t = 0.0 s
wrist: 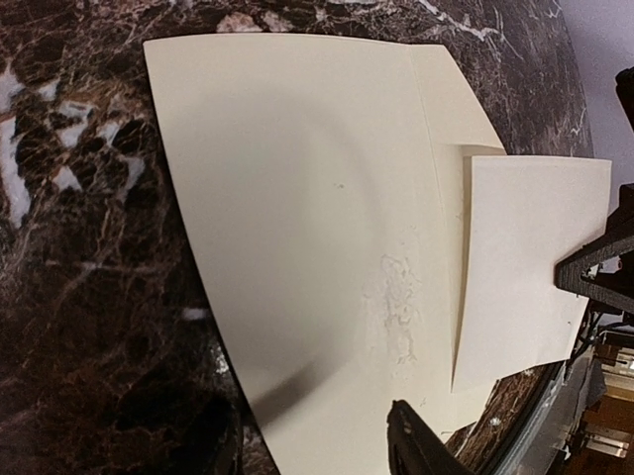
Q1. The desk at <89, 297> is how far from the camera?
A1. 7.0 cm

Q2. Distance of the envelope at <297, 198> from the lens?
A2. 10.2 cm

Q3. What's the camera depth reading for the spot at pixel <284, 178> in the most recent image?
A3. 9.9 cm

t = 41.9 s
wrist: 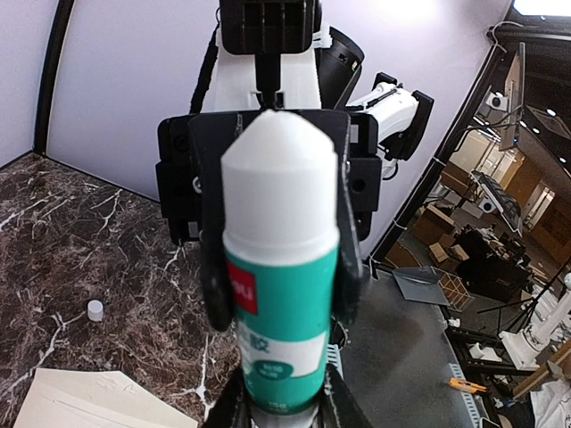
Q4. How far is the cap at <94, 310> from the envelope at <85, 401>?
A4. 13.6 cm

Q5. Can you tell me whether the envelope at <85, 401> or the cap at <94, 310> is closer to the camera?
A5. The envelope

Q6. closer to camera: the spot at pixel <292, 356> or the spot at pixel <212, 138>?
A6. The spot at pixel <292, 356>

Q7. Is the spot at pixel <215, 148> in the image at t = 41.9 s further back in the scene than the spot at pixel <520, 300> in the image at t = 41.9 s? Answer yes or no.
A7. No

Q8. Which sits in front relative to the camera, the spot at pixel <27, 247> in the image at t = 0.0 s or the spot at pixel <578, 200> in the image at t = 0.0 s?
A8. The spot at pixel <27, 247> in the image at t = 0.0 s

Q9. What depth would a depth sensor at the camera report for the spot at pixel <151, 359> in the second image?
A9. 37.3 cm

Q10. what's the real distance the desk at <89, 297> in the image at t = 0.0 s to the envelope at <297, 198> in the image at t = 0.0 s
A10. 6.5 cm

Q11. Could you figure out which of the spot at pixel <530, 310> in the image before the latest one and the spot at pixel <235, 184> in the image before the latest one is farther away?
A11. The spot at pixel <530, 310> in the image before the latest one

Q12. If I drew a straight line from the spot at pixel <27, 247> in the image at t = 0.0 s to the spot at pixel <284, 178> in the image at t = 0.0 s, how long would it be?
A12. 7.3 cm

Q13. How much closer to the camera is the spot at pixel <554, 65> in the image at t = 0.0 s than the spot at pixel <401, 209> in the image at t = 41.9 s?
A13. 48.6 cm

